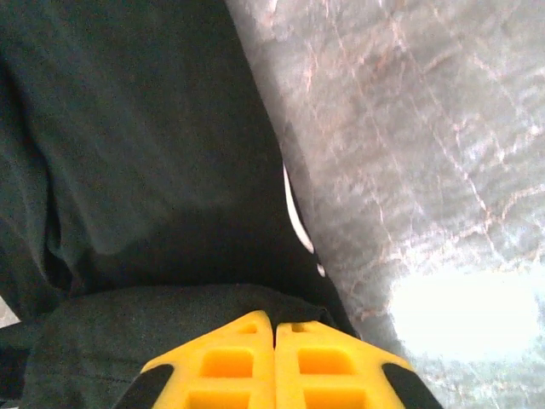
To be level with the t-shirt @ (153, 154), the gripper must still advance 0.06m.
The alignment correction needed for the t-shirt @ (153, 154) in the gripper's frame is 0.05m left and 0.03m up.
